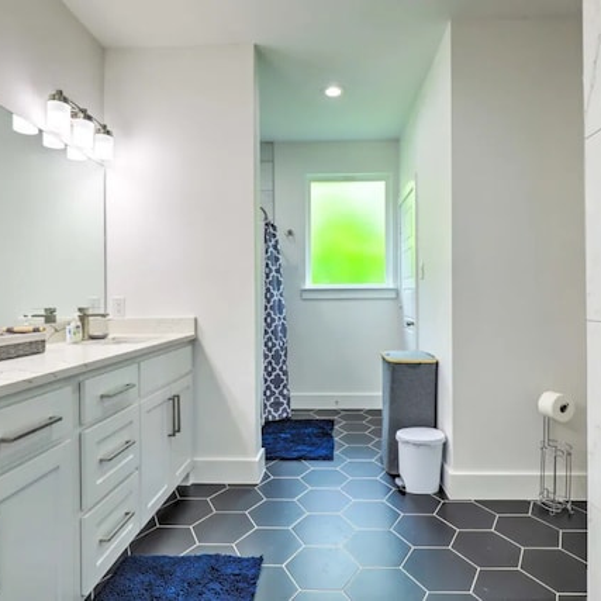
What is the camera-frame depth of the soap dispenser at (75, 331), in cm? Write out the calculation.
Edge pixels: (77, 315), (77, 342)
True size across the view ≈ 13.6 cm
Size in pixels = 342 - 315 = 27 px
Focal length ≈ 430 px
Depth = focal length · true size / size in pixels = 430 · 13.6 / 27 = 216.6 cm
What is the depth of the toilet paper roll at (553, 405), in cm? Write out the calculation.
Edge pixels: (537, 407), (575, 407)
True size across the view ≈ 18.3 cm
Size in pixels = 575 - 537 = 38 px
Depth = focal length · true size / size in pixels = 430 · 18.3 / 38 = 207.1 cm
